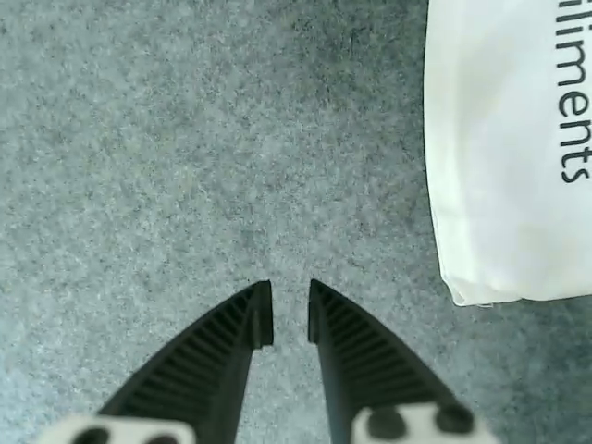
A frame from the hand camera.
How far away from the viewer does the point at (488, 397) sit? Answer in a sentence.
The image puts the point at (488, 397) at a depth of 242 mm.
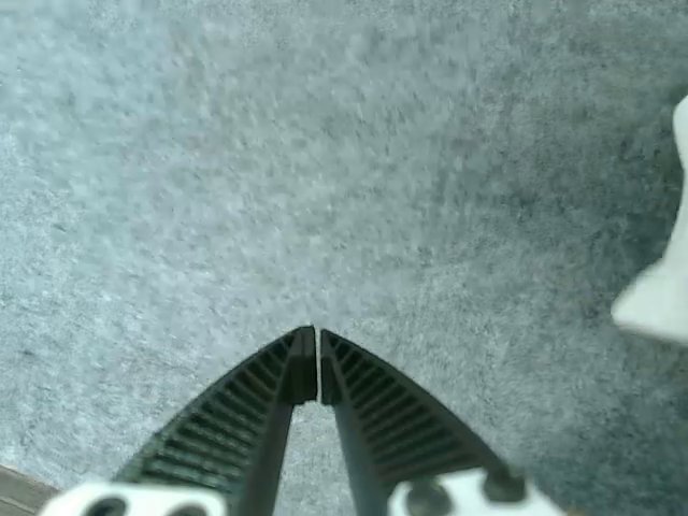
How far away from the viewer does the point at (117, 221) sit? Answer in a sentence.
The image puts the point at (117, 221) at a depth of 284 mm.
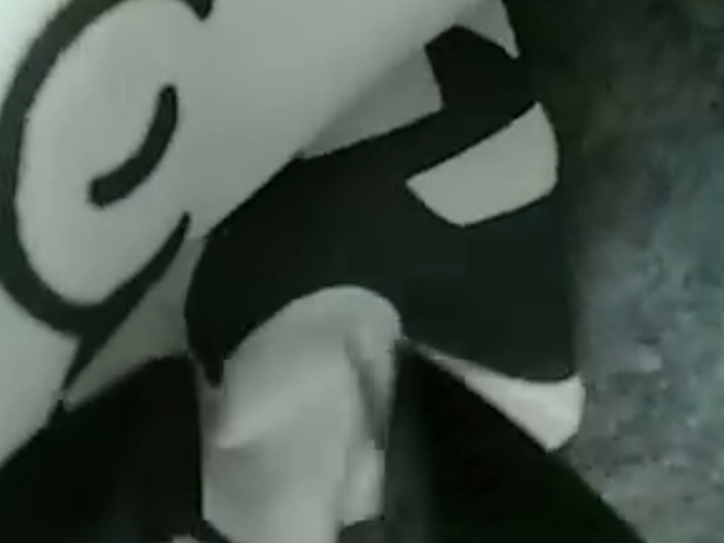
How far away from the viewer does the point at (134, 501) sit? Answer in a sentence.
The image puts the point at (134, 501) at a depth of 111 mm.
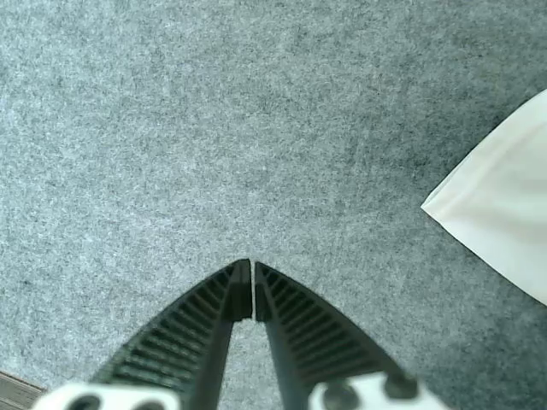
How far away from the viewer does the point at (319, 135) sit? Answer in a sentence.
The image puts the point at (319, 135) at a depth of 258 mm.
